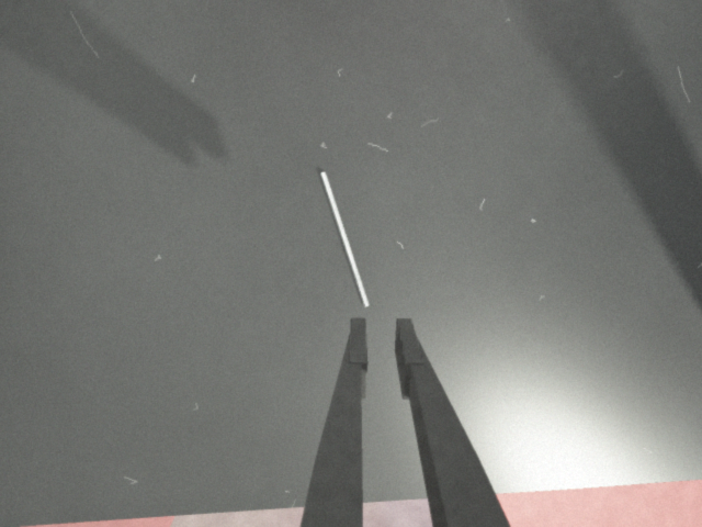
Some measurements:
Please give the horizontal and the vertical move that line up the jaws with pixel (305,412). Report lengths in centimetres. Answer: 4.2 centimeters to the left, then 8.9 centimeters down
Please give the horizontal and the vertical move that line up the jaws with the driver bit. Report lengths in centimetres. Answer: 1.7 centimeters to the left, then 1.8 centimeters up
Please give the horizontal and the vertical move that line up the jaws with pixel (216,87). Report lengths in centimetres. Answer: 8.9 centimeters to the left, then 10.1 centimeters up
Please give the horizontal and the vertical move that line up the jaws with pixel (529,113). Report lengths in centimetres. Answer: 9.6 centimeters to the right, then 8.8 centimeters up
Would moving the gripper 16 centimeters in its pointing direction leave it still before the driver bit? Return a boolean. Answer: False
From the tips of the fingers, how far forward along the approach axis is pixel (216,87) in centimetres? Answer: 9.0 centimeters
